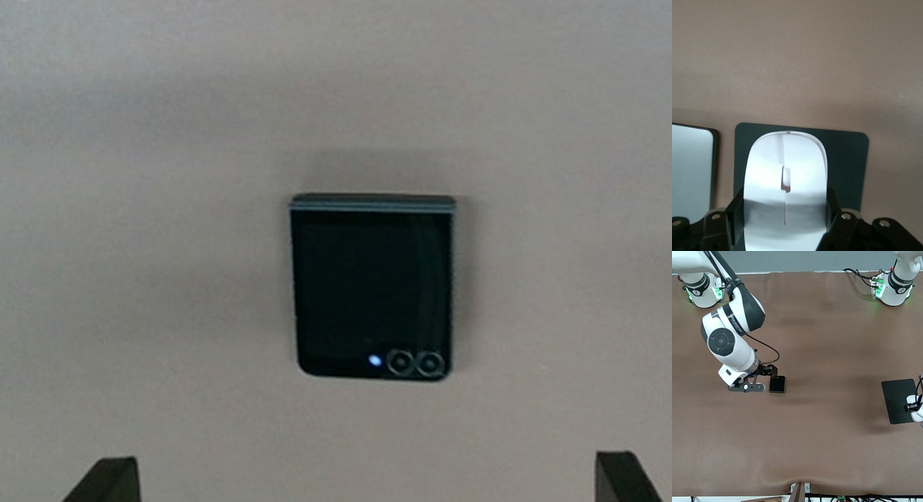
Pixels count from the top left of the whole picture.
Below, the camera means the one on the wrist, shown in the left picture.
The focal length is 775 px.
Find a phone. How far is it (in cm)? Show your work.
Position in the image: (374, 286)
Edges: (370, 379), (373, 193)
Size in the image = sqrt((373 - 370)^2 + (379 - 193)^2) = 186 px
Real size ≈ 8.4 cm
Depth = focal length * real size / size in the image = 775 * 8.4 / 186 = 35.0 cm
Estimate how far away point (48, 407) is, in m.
0.381
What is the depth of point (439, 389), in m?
0.359
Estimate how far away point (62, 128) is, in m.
0.346
